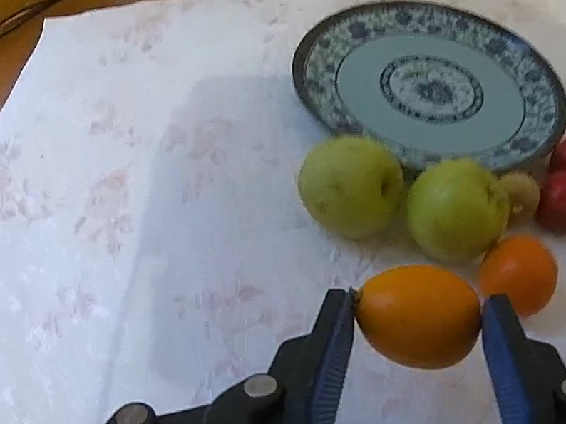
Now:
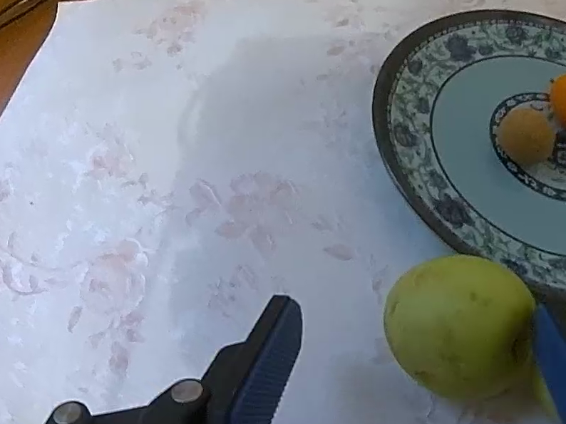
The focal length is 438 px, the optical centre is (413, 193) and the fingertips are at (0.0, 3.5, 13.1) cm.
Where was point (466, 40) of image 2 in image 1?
[364, 24]
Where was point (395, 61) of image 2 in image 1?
[309, 40]
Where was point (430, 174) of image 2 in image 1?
[334, 108]
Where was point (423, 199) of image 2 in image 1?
[327, 122]
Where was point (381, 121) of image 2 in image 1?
[298, 78]
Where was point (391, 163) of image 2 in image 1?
[305, 101]
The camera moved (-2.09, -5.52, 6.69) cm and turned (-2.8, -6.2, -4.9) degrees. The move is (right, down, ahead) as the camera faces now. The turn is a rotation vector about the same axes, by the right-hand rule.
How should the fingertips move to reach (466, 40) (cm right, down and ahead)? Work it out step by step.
Same point in image 1: (364, 24)
Lens distortion: too large to triangulate
Depth by eye ≈ 22.5 cm
Right of the camera ≈ 2.9 cm
Down from the camera ≈ -8.3 cm
Offset = (right, down, depth) − fingertips = (2.9, -8.3, 22.5) − (0.0, 3.5, 13.1) = (2.9, -11.8, 9.4) cm
Would closing now pinch that exact spot? no
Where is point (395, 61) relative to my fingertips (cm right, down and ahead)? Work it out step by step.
Same point in image 1: (309, 40)
Lens distortion: too large to triangulate
Depth by eye ≈ 19.7 cm
Right of the camera ≈ -0.9 cm
Down from the camera ≈ -6.2 cm
Offset = (right, down, depth) − fingertips = (-0.9, -6.2, 19.7) − (0.0, 3.5, 13.1) = (-0.9, -9.7, 6.6) cm
Would closing now pinch that exact spot? no
